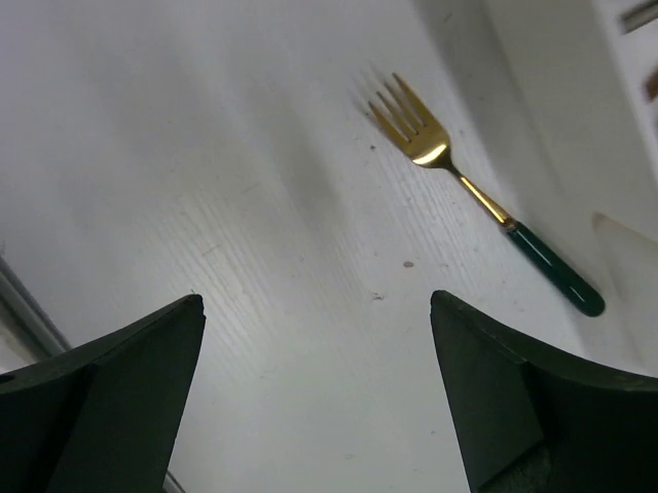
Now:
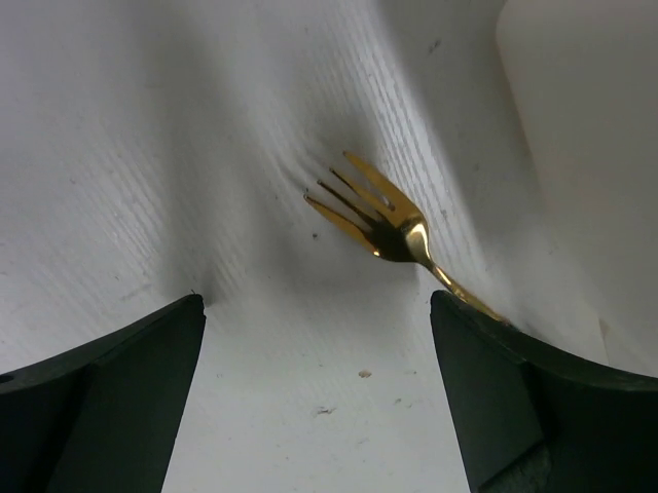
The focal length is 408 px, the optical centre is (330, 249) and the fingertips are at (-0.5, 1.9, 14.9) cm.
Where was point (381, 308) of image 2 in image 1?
[420, 206]
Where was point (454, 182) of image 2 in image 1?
[466, 108]
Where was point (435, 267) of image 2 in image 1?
[458, 175]
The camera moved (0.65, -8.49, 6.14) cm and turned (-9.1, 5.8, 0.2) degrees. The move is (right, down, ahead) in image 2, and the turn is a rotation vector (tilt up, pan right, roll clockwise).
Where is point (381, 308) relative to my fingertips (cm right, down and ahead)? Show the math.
Match in image 1: (420, 206)
Lens distortion: small
With the camera's turn undone = (420, 206) rotated by (9.1, -5.8, -0.2) degrees = (379, 140)
Disparity in y = 140 - 308 = -168 px
Pixels from centre = 140 - 249 = -109 px
Depth = (focal length * move down - pixels from centre * move ahead) / disparity = (408 * (-8.49) - (-109) * 6.14) / (-168) = (-3463.92 - (-669.26)) / (-168) = -2794.66 / (-168) = 16.6 cm
Right of the camera = (x - centre x) * depth / focal length = (381 - 330) * 16.6 / 408 = 2.1 cm
Down from the camera = (y - centre y) * depth / focal length = (308 - 249) * 16.6 / 408 = 2.4 cm
Offset = (right, down, depth) - fingertips = (2.1, 2.4, 16.6) - (-0.5, 1.9, 14.9) = (2.6, 0.5, 1.7) cm
Between the fingers? maybe
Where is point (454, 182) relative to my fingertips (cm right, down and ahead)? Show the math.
Match in image 1: (466, 108)
Lens distortion: small
With the camera's turn undone = (466, 108) rotated by (9.1, -5.8, -0.2) degrees = (429, 36)
Disparity in y = 36 - 182 = -146 px
Pixels from centre = 36 - 249 = -213 px
Depth = (focal length * move down - pixels from centre * move ahead) / disparity = (408 * (-8.49) - (-213) * 6.14) / (-146) = (-3463.92 - (-1307.82)) / (-146) = -2156.1 / (-146) = 14.8 cm
Right of the camera = (x - centre x) * depth / focal length = (454 - 330) * 14.8 / 408 = 4.5 cm
Down from the camera = (y - centre y) * depth / focal length = (182 - 249) * 14.8 / 408 = -2.4 cm
Offset = (right, down, depth) - fingertips = (4.5, -2.4, 14.8) - (-0.5, 1.9, 14.9) = (5.0, -4.3, -0.1) cm
Between the fingers? no
